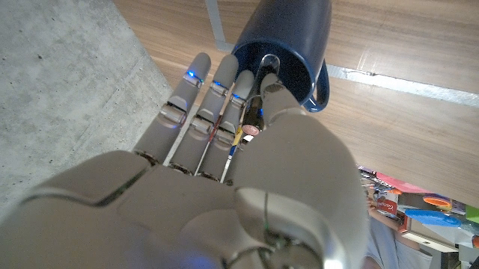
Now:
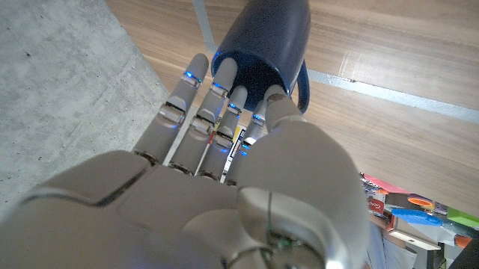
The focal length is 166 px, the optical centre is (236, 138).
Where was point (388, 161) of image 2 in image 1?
[407, 158]
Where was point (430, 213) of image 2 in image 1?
[447, 213]
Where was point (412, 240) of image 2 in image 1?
[427, 242]
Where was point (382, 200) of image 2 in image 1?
[395, 201]
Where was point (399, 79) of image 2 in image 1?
[425, 70]
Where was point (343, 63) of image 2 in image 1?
[363, 55]
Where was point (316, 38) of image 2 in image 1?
[335, 30]
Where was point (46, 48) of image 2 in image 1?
[57, 50]
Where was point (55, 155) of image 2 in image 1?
[65, 158]
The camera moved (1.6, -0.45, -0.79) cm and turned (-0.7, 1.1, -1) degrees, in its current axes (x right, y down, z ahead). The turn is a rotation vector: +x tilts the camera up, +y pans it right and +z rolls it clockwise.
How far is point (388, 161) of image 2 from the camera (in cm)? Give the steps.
Same point in image 1: (407, 158)
Lens distortion: small
Corrected for the turn = (407, 158) rotated by (0.7, -1.1, 1) degrees = (400, 158)
Shift in x = 400 - 388 = 12 px
Pixels from centre = 400 - 236 = 164 px
Depth = (focal length × move right - pixels from centre × move ahead) / shift = (166 × 1.6 - 164 × (-0.79)) / 12 = (265.6 - (-129.56)) / 12 = 395.16 / 12 = 32.9 cm
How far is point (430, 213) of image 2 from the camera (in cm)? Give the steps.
Same point in image 1: (447, 213)
Lens distortion: small, but non-square pixels can throw off triangulation
Estimated depth ≈ 61.5 cm
